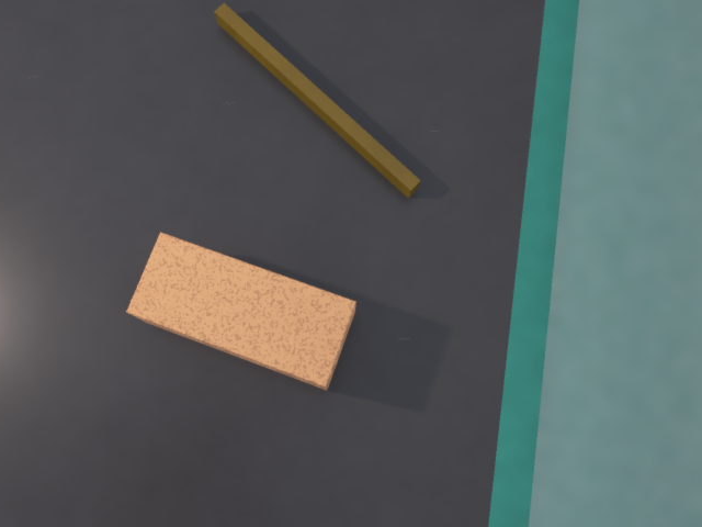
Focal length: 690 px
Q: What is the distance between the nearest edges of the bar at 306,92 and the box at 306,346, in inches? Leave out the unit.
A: 4.5
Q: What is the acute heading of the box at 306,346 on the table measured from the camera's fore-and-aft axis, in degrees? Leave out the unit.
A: 75
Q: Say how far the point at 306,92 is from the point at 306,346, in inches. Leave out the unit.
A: 9.2
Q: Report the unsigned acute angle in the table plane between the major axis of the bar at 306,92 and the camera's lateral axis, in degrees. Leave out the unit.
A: 45
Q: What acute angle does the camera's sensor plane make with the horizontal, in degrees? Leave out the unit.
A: 13
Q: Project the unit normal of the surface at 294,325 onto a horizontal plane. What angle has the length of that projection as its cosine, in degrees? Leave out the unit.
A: 90
